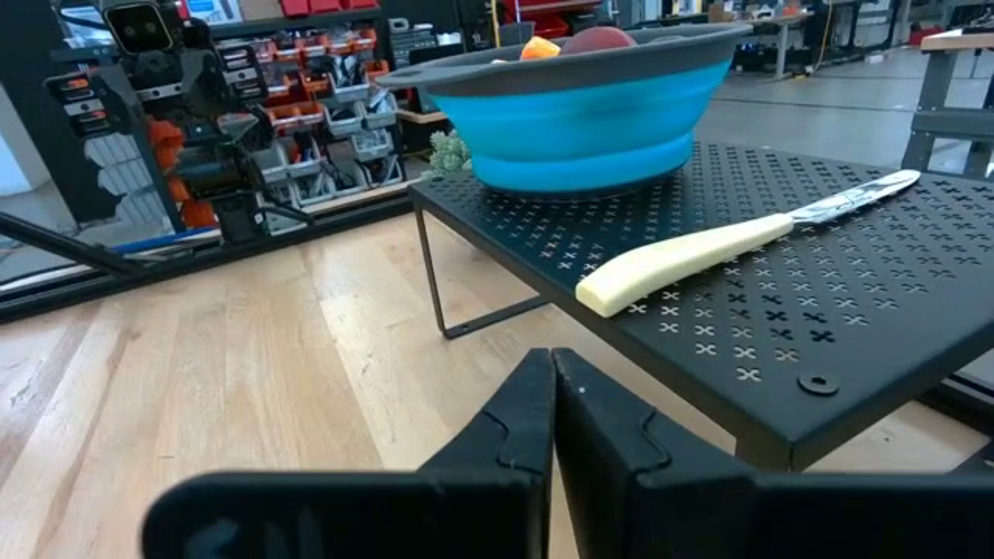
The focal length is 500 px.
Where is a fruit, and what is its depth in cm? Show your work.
Location: (598, 38)
Endpoints: (567, 43), (627, 34)
Span in the image = sqrt((627 - 567)**2 + (43 - 34)**2) = 61 px
Actual span ~ 2.9 cm
Distance = focal length * actual span / span in the image = 500 * 2.9 / 61 = 23.8 cm
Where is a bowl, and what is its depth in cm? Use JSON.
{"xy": [575, 123], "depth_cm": 25.1}
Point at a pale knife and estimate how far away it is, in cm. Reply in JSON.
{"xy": [660, 263], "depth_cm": 19.1}
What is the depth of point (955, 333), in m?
0.150
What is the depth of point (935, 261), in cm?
18.9
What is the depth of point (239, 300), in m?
0.571
